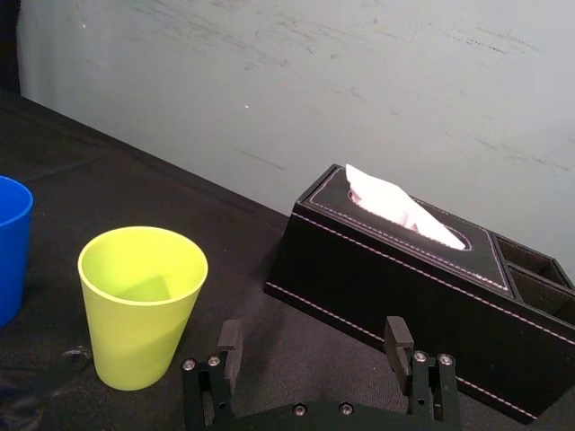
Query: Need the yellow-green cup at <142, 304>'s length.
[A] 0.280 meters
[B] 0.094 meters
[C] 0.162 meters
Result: B
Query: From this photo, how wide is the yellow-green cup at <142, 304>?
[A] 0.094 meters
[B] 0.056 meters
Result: B
